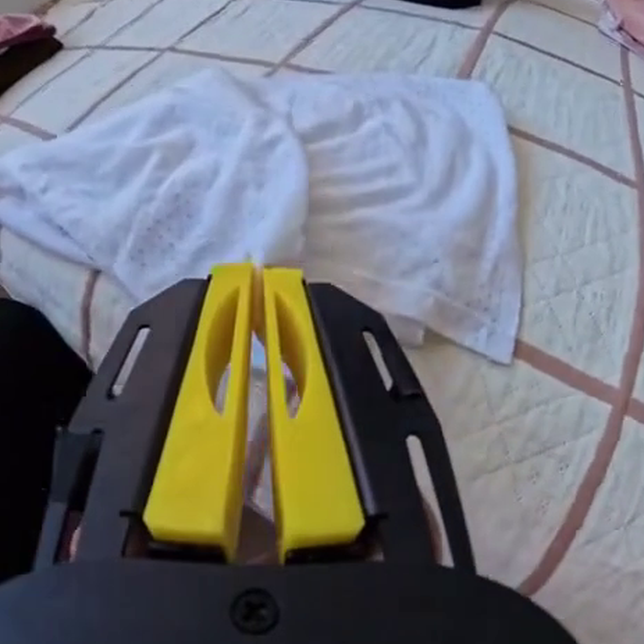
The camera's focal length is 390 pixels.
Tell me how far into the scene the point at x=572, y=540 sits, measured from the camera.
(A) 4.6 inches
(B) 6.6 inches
B
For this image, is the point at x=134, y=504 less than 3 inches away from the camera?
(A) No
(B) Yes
B
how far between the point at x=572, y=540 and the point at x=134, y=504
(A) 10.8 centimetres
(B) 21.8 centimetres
B
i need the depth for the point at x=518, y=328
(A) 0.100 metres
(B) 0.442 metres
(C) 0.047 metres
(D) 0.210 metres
D
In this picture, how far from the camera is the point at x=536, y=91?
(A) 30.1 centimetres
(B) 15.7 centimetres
A
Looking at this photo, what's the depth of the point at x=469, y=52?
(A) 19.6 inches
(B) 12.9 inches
B
